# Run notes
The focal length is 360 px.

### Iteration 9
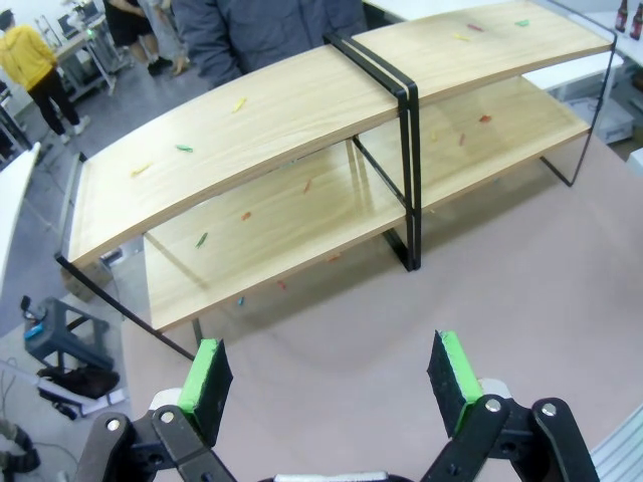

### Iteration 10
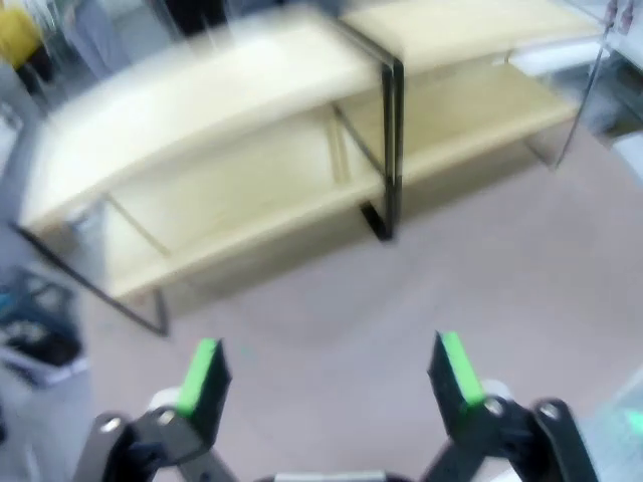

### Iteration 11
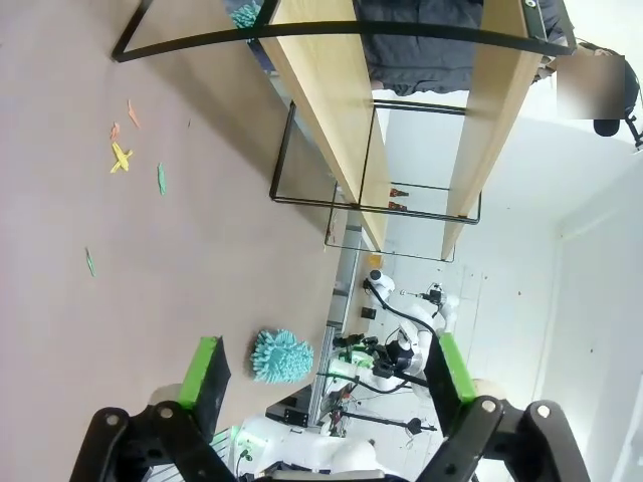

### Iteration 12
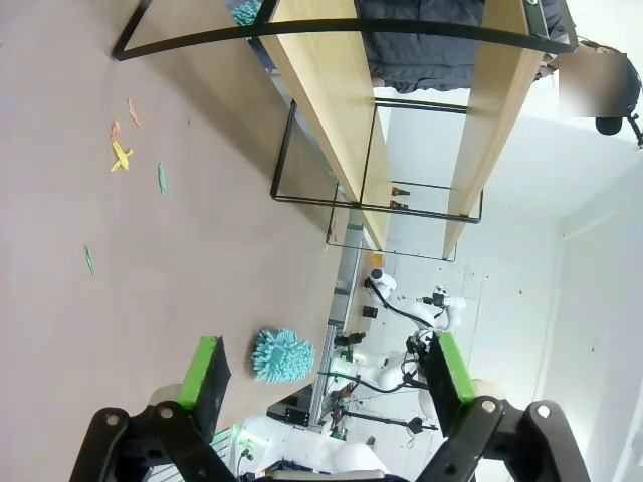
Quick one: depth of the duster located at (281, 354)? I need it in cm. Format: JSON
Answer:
{"estimate_cm": 67.8}
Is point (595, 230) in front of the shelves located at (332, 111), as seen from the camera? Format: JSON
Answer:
{"estimate": false}
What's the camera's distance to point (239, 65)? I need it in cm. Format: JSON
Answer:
{"estimate_cm": 46.3}
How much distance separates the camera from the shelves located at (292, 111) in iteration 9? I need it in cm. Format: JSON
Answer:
{"estimate_cm": 38.3}
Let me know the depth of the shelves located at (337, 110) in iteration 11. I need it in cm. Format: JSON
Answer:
{"estimate_cm": 40.1}
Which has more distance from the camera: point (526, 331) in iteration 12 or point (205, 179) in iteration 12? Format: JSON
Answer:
{"estimate": "point (526, 331) in iteration 12"}
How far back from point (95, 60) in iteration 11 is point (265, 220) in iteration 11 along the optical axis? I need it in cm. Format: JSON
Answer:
{"estimate_cm": 37.5}
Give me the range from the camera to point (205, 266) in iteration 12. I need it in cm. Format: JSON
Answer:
{"estimate_cm": 46.6}
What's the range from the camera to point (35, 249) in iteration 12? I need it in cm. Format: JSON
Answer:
{"estimate_cm": 22.5}
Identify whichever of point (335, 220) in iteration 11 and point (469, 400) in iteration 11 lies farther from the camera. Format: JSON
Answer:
{"estimate": "point (335, 220) in iteration 11"}
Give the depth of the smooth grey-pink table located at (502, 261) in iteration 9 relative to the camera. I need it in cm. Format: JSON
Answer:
{"estimate_cm": 59.3}
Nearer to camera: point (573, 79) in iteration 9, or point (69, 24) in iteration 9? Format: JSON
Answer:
{"estimate": "point (573, 79) in iteration 9"}
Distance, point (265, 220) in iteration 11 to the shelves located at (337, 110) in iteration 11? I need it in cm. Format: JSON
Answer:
{"estimate_cm": 27.2}
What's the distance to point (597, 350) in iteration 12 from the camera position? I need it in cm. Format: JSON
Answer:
{"estimate_cm": 183.7}
